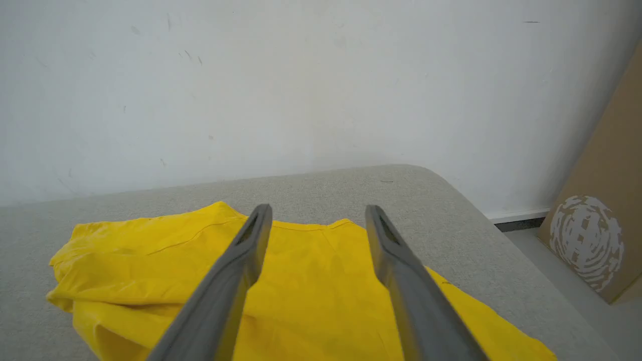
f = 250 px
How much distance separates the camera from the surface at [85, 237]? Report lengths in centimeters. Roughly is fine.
30 cm
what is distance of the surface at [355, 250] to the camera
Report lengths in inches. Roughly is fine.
10 in
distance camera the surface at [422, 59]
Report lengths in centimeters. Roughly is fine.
47 cm
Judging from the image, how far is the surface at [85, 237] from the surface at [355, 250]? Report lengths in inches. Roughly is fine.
13 in
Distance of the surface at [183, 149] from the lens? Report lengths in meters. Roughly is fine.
0.54 m
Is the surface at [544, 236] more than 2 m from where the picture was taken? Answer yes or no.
no
